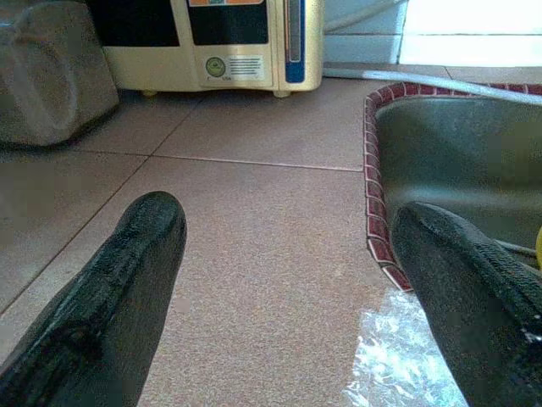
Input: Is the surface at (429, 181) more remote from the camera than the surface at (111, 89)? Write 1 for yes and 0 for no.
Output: 1
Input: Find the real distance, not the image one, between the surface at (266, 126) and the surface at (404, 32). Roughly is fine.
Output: About 0.25 m, straight-line.
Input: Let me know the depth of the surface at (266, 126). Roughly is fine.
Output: 0.32 m, roughly.
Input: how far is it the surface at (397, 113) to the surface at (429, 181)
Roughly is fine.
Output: Estimated: 0.11 m.
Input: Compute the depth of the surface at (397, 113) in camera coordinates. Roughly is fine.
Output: Roughly 0.39 m from the viewpoint.
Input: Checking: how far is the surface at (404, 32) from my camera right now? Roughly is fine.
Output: 0.43 m.
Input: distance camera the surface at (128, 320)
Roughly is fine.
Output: That's 0.06 m.
